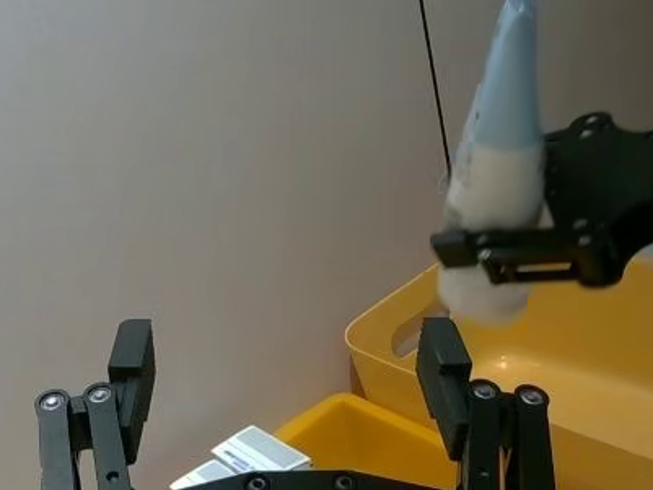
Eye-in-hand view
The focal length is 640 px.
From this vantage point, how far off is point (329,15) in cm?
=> 45.6 centimeters
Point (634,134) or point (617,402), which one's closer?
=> point (634,134)
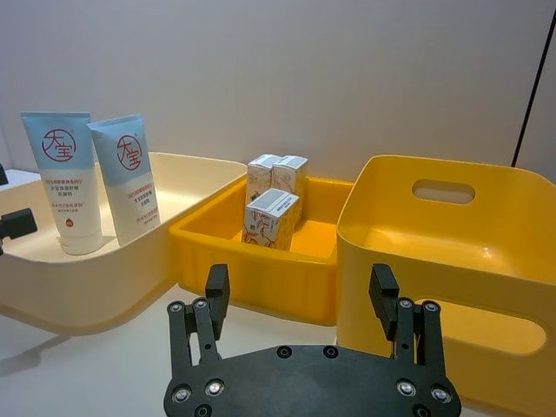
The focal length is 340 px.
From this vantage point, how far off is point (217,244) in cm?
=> 32.7 centimeters
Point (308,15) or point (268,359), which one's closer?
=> point (268,359)
